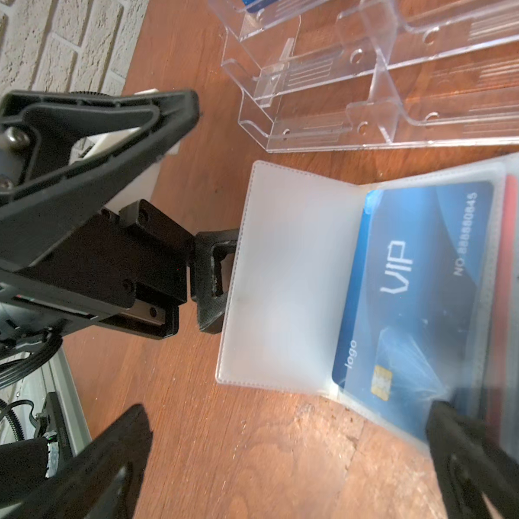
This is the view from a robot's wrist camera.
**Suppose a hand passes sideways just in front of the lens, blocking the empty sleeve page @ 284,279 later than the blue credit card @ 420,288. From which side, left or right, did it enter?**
right

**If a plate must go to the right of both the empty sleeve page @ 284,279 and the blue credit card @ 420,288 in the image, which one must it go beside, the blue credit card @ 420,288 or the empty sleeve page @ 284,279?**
the blue credit card

